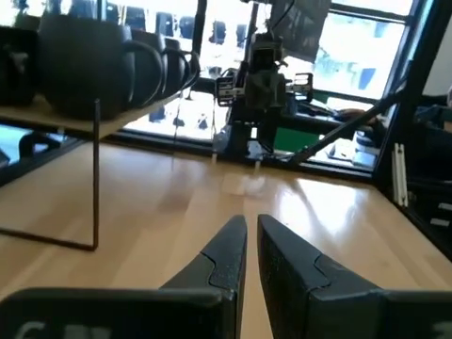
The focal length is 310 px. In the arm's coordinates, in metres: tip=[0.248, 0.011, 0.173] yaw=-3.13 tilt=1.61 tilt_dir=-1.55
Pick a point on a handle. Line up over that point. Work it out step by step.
Handle: at (134, 46)
Going straight down, the gripper lands: below the image
Offset right in the image ≈ -0.119 m
Offset up in the image ≈ 0.261 m
Image right, in the arm's axes = (cos(yaw), sin(yaw)) = (cos(-3.13), sin(-3.13)) = (-1.000, -0.012)
Image up, in the arm's axes = (-sin(yaw), cos(yaw)) = (0.012, -1.000)
Move = offset right * image right + offset up * image up = -0.119 * (-1.000, -0.012) + 0.261 * (0.012, -1.000) = (0.122, -0.260) m
New position = tip + move = (0.248, 0.011) + (0.122, -0.260) = (0.370, -0.249) m
Length of the move = sqrt(0.122^2 + (-0.260)^2) = 0.287 m
Lined up already (within 0.02 m)? 0.287 >= 0.02, so no
